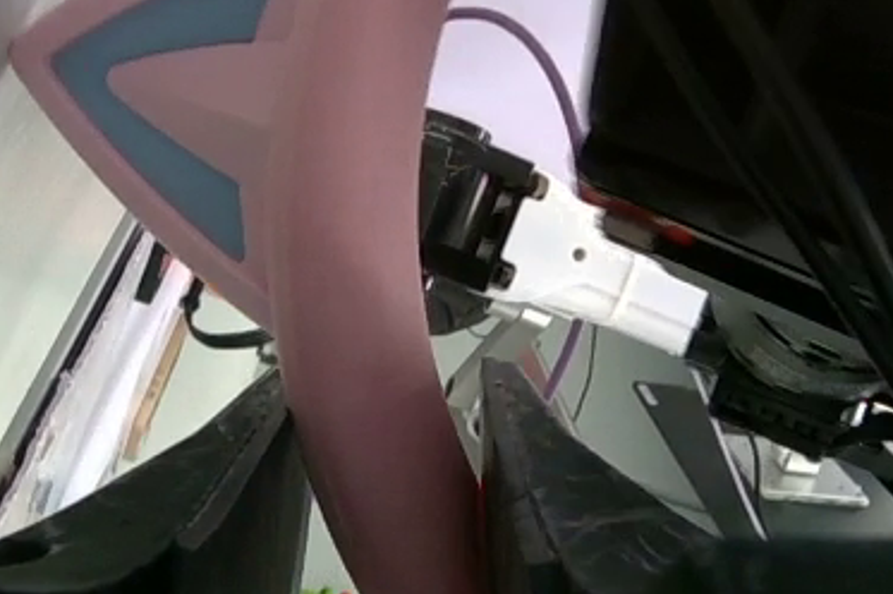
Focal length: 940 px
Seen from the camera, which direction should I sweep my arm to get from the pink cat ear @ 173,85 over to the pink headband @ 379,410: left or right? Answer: right
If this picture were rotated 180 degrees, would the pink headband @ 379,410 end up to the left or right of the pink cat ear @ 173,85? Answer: left
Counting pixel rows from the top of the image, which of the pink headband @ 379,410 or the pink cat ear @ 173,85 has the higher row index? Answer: the pink headband
